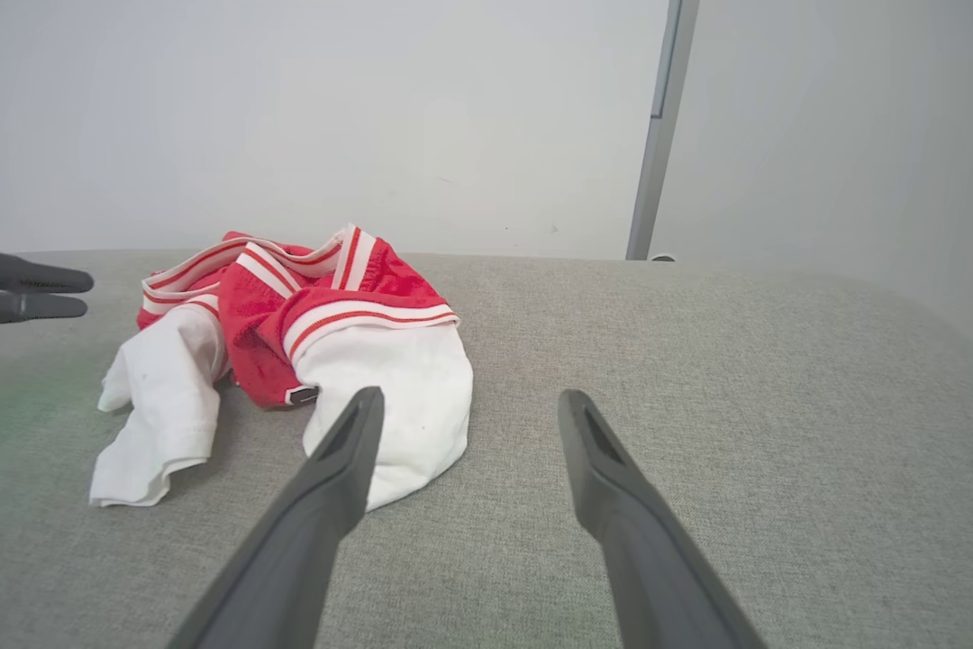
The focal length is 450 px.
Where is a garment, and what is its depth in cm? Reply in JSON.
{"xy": [336, 321], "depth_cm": 21.2}
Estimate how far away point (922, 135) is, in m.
0.52
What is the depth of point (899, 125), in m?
0.52
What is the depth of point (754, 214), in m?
0.59
